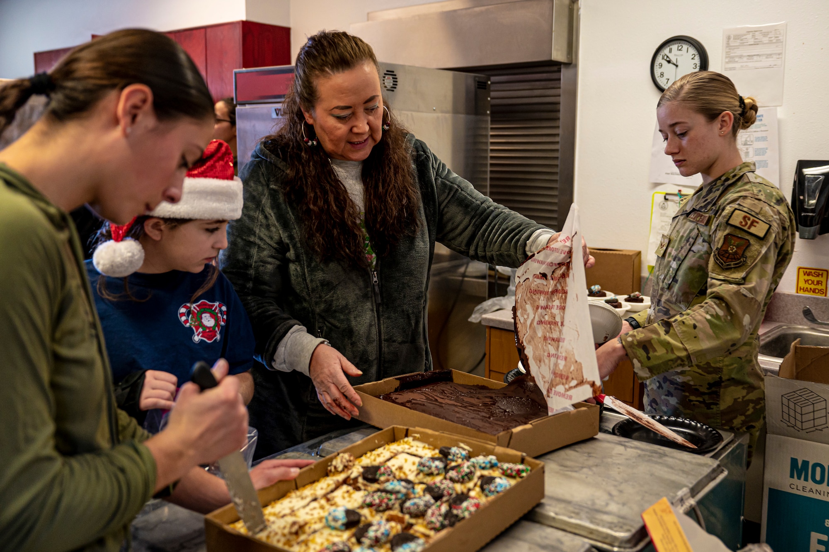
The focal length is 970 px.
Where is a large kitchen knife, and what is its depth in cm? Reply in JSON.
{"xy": [234, 467], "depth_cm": 158.5}
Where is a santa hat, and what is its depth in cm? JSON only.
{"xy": [193, 203], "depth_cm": 192.7}
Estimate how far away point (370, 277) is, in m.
2.333
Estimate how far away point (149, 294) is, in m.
1.993
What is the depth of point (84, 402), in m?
1.335
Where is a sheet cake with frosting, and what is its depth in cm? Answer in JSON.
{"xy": [387, 499], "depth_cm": 166.9}
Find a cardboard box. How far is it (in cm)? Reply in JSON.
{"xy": [510, 439], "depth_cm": 186.8}
